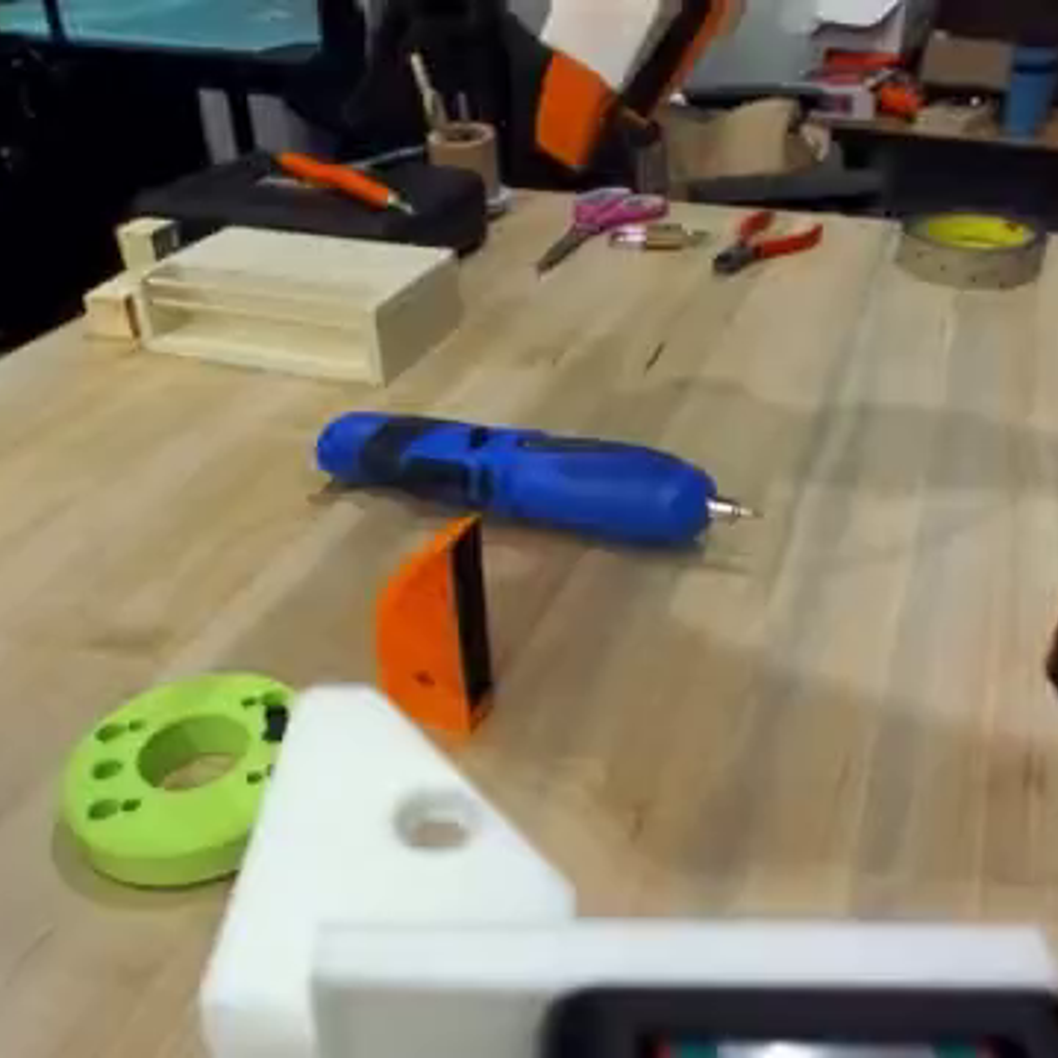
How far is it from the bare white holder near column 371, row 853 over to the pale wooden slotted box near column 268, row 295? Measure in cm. 60.9 cm
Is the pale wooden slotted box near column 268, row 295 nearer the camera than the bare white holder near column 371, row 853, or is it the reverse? the bare white holder
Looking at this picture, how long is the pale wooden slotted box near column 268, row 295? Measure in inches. 8.3 in
